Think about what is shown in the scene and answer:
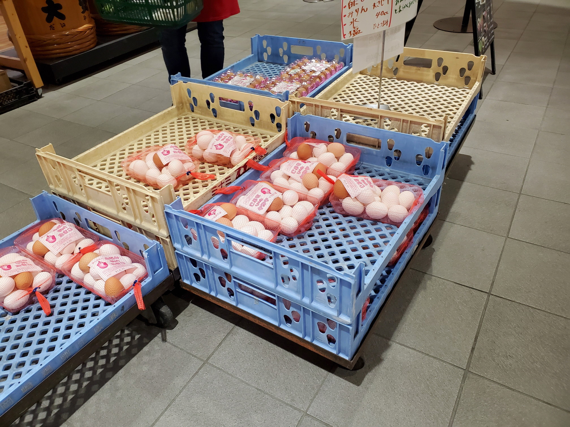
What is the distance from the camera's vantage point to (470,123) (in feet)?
8.00

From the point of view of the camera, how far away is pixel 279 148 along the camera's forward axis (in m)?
2.06

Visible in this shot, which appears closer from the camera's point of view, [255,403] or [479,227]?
[255,403]

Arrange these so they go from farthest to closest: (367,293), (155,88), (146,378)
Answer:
(155,88), (146,378), (367,293)

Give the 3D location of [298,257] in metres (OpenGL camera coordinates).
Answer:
(0.04, -0.13, -1.29)

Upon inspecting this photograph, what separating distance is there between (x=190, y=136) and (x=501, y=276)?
5.38ft

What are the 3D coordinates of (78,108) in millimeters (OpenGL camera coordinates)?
(-1839, 939, -3910)

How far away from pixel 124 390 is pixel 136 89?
335 cm

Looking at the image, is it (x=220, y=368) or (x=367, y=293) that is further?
(x=220, y=368)

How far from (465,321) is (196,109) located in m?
1.73

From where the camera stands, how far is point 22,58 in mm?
3941

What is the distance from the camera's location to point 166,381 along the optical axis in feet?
5.20

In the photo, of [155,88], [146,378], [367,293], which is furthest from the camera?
[155,88]

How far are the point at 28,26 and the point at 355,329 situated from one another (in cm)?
434

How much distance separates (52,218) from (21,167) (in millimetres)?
1331

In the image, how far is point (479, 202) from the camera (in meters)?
2.43

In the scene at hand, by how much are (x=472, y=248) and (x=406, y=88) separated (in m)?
1.04

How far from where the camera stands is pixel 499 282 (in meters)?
1.92

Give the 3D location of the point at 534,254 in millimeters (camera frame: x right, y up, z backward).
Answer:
(1175, -195, -2062)

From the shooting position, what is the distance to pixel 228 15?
2771 mm

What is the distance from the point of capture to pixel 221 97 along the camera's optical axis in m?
2.32

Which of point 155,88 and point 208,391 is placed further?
point 155,88

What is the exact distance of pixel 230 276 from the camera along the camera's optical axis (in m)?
1.59
